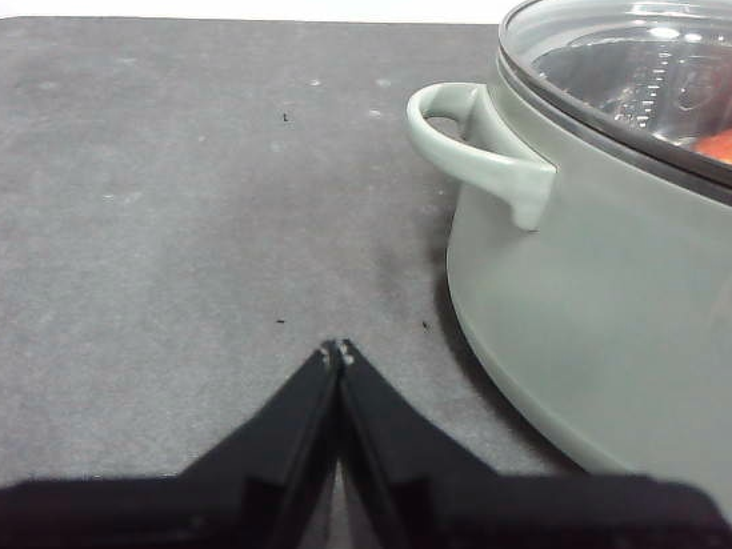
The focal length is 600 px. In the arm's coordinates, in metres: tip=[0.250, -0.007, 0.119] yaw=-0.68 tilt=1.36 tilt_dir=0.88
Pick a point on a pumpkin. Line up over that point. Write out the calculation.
Pumpkin: at (728, 147)
Spot straight below the gripper: below the image
Gap right in the image ≈ 0.171 m
Gap up in the image ≈ 0.148 m
Image right, in the arm's axes = (cos(yaw), sin(yaw)) = (cos(-0.68), sin(-0.68)) = (0.778, -0.629)
Image up, in the arm's axes = (-sin(yaw), cos(yaw)) = (0.629, 0.778)
Move = gap right · image right + gap up · image up = 0.171 · (0.778, -0.629) + 0.148 · (0.629, 0.778) = (0.226, 0.008) m
Target = tip + move = (0.250, -0.007) + (0.226, 0.008) = (0.476, 0.001) m
Length of the move = √(0.226² + 0.008²) = 0.226 m
Lined up to begin with (within 0.02 m)? 0.226 ≥ 0.02, so no
